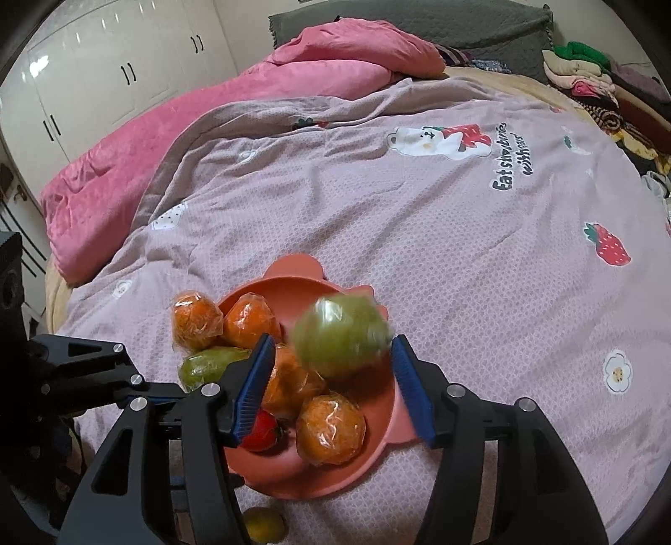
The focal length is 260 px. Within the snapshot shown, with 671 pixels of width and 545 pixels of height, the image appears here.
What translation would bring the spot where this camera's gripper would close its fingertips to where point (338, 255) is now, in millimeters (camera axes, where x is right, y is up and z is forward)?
(4, 53, 74)

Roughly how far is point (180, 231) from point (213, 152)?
0.482 ft

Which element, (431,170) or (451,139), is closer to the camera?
(431,170)

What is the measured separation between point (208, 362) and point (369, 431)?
99mm

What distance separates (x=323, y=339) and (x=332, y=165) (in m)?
0.247

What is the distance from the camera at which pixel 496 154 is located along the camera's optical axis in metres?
0.267

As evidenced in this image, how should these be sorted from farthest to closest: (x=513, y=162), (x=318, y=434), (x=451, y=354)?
(x=513, y=162)
(x=451, y=354)
(x=318, y=434)

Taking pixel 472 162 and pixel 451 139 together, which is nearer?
pixel 472 162

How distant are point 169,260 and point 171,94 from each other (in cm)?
243.4

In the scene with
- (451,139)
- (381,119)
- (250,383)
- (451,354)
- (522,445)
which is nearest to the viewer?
(522,445)

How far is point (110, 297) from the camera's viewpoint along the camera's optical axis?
0.247m

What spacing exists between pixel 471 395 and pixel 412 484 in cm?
7.3

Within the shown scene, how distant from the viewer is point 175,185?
0.311 m

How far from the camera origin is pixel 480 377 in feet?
0.405

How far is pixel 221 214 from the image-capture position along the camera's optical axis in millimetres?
262

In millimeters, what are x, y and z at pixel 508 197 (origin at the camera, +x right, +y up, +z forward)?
(179, 80, 208)

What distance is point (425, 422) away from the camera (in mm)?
68

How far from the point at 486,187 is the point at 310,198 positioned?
18.4cm

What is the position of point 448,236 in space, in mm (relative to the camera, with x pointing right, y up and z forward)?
(95, 32, 192)

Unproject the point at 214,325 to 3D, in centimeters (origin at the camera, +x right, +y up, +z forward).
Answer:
(-7.4, -3.1, 14.8)

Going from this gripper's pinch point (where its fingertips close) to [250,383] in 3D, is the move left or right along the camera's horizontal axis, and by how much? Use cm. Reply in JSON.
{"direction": "left", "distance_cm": 3.0}

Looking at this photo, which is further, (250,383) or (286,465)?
(286,465)

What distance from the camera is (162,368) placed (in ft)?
0.563

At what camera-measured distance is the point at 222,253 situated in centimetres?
22.3

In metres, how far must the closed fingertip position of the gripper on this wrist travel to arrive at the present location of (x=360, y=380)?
0.029

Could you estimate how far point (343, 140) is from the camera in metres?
0.317

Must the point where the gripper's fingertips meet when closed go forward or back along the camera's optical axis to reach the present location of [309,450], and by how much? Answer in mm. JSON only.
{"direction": "back", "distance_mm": 22}
